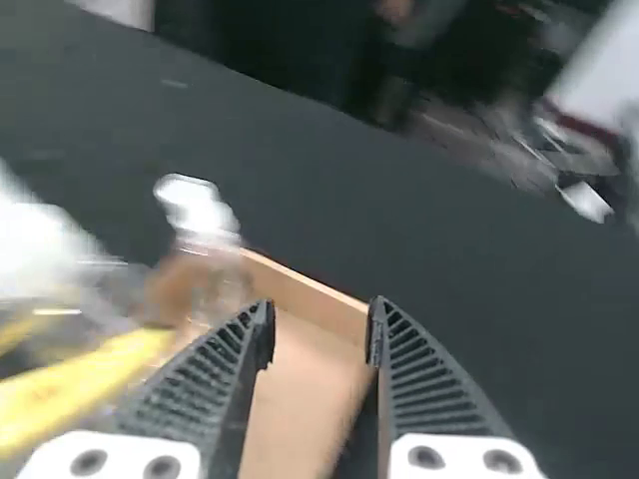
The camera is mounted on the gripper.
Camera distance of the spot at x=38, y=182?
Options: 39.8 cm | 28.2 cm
39.8 cm
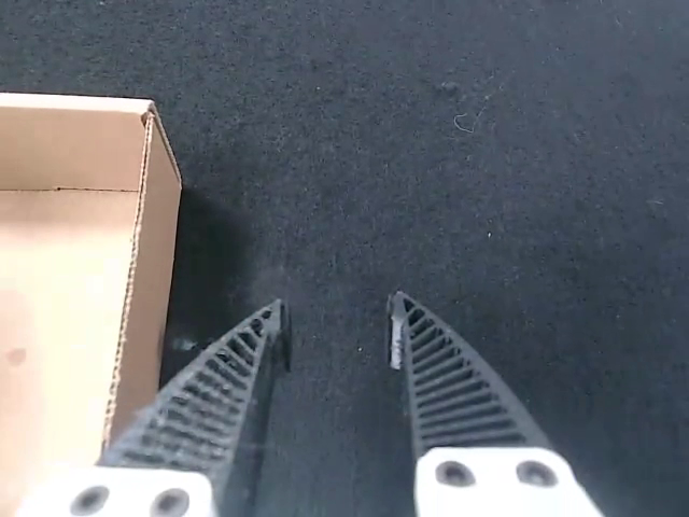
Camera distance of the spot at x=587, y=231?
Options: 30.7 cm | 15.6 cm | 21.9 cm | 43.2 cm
21.9 cm
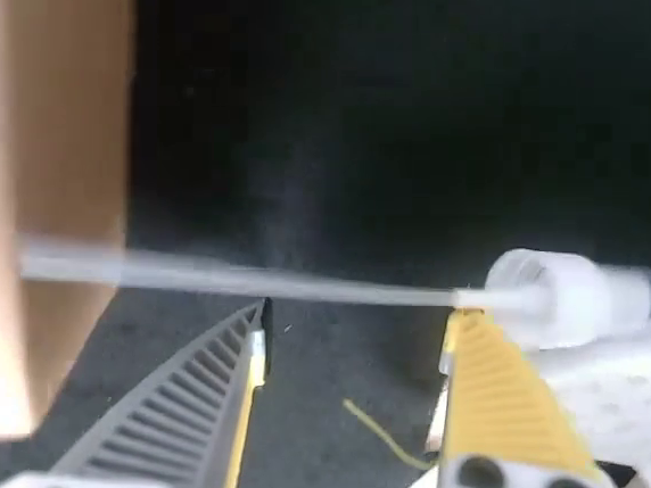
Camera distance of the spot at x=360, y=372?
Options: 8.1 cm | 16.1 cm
16.1 cm
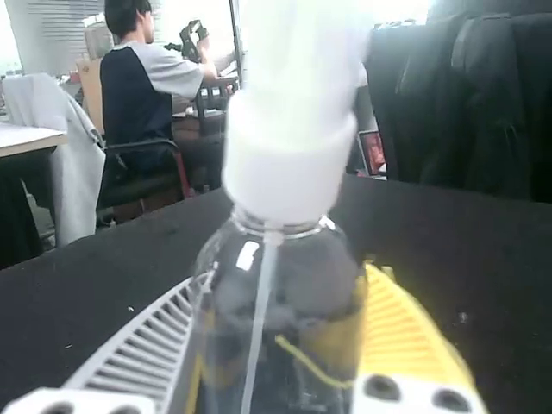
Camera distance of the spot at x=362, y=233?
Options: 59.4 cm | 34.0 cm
34.0 cm
